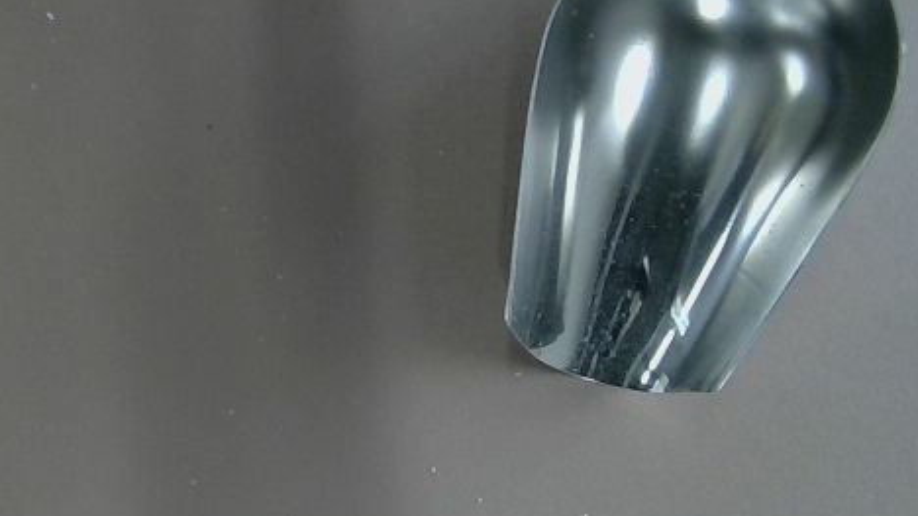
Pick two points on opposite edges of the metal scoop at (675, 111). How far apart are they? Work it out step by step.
True span ≈ 9.4 cm
Edges: (536, 84), (867, 150)
Span in the image = √((867 - 536)² + (150 - 84)²) = 338 px
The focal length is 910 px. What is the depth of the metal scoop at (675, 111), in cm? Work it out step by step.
Depth = focal length × true span / span in the image = 910 × 9.4 / 338 = 25.3 cm
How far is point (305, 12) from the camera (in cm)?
29.9
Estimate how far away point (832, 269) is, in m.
0.293
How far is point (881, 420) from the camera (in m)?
0.296
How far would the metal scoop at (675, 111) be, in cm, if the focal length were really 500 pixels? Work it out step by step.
Depth = focal length × true span / span in the image = 500 × 9.4 / 338 = 13.9 cm
